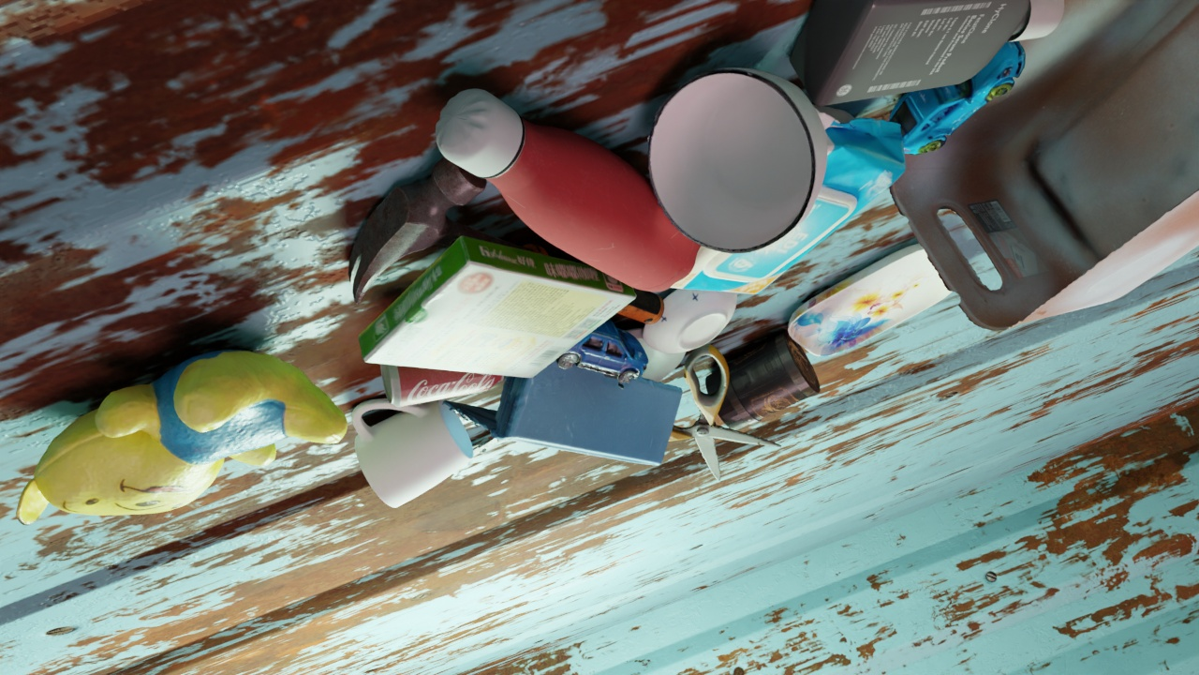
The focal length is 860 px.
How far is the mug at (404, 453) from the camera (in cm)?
82.4
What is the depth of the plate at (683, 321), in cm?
83.5
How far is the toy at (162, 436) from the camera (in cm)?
65.6
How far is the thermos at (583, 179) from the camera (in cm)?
56.2
